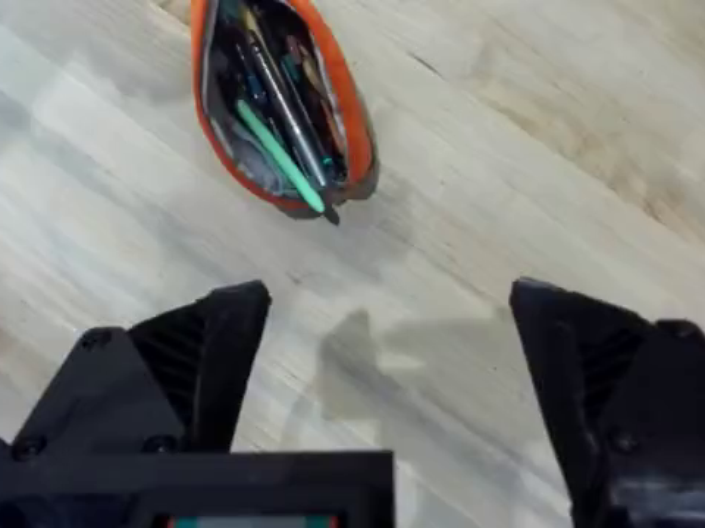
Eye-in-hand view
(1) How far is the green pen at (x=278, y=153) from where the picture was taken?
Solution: Around 40.0cm.
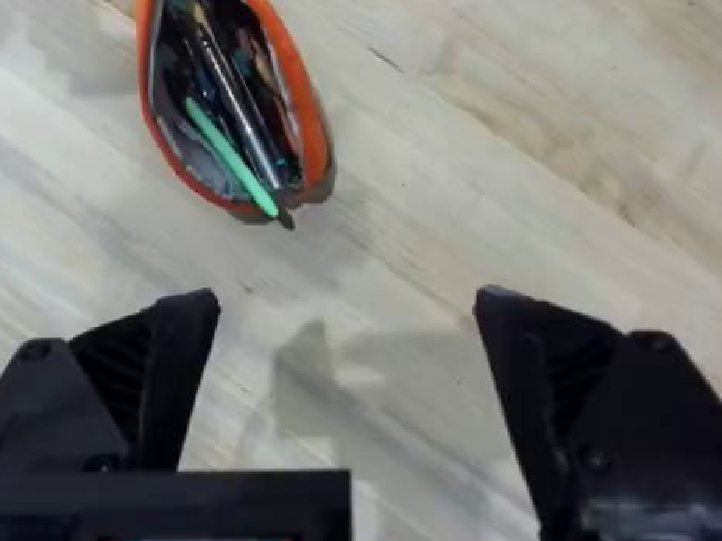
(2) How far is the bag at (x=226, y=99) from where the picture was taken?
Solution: Around 39.6cm.
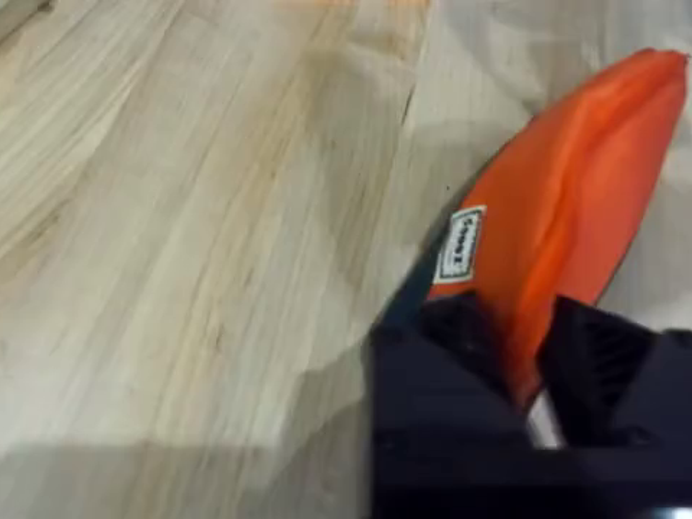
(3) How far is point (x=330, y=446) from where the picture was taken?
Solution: Around 22.3cm.
